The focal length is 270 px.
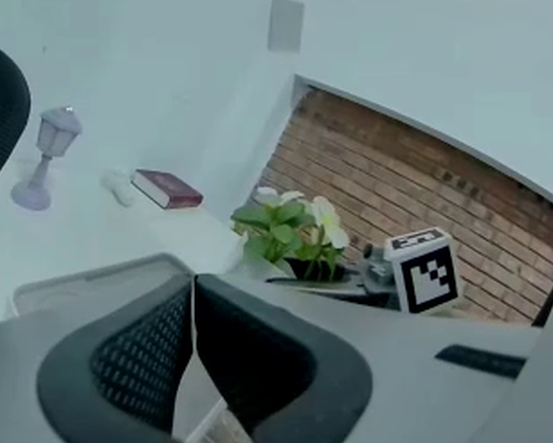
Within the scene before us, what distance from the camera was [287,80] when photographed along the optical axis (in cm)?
103.1

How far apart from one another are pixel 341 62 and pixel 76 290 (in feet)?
3.830

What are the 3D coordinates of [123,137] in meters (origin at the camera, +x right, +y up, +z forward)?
(-0.407, 0.215, 0.626)

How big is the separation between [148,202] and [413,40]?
1.157 m

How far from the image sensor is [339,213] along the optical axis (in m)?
1.211

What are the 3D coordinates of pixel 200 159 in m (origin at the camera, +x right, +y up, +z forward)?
(-0.291, 0.239, 1.023)

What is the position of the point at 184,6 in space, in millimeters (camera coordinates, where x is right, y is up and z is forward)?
(-211, 559, 535)

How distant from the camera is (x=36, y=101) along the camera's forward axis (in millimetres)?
362

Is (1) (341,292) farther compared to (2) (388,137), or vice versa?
(2) (388,137)

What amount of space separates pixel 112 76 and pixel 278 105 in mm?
724

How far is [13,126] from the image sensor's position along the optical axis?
16.2 centimetres

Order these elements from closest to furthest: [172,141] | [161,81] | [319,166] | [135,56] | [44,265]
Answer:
[44,265] < [135,56] < [161,81] < [172,141] < [319,166]

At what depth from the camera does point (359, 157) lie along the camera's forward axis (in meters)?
1.177

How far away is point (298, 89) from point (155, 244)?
3.117ft

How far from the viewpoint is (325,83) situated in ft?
3.432

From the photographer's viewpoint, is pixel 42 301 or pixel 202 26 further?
pixel 202 26

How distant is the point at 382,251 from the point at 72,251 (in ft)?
1.374

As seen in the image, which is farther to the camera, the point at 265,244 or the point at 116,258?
the point at 116,258

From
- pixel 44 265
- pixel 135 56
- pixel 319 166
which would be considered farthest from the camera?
pixel 319 166

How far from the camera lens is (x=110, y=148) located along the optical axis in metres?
0.607

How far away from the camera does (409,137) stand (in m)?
1.122

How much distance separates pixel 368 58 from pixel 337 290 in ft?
3.474

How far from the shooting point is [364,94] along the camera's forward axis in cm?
102.2
